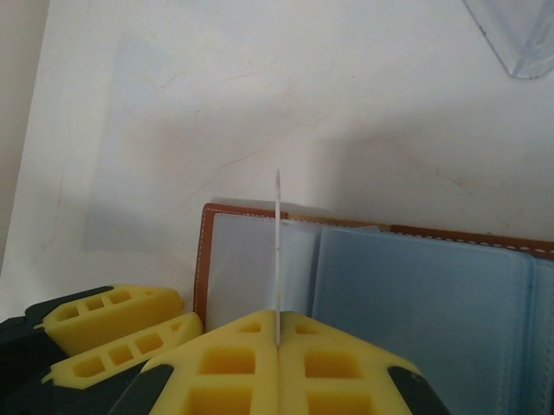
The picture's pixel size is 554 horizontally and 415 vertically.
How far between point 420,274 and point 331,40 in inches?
4.03

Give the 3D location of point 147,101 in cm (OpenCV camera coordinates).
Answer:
(-9.3, -7.7, 24.6)

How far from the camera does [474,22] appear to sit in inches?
4.14

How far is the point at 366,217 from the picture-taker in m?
0.122

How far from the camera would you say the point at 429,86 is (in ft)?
0.368

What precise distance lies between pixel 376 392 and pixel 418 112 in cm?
9.0

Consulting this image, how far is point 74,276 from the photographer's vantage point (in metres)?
0.303

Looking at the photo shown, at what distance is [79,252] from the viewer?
0.984 ft

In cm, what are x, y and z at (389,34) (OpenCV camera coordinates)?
(4.2, -6.4, 12.4)

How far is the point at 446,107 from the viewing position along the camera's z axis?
4.24 inches

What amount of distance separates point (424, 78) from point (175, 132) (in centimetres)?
15.2

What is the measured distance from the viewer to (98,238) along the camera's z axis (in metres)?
0.276

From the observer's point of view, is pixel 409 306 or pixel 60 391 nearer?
pixel 409 306

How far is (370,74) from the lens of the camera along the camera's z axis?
0.419 feet

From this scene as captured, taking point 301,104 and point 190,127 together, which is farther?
point 190,127

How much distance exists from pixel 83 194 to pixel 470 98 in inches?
12.40

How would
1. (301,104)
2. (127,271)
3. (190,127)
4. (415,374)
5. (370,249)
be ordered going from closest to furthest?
(415,374)
(370,249)
(301,104)
(190,127)
(127,271)

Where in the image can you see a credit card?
[278,251]
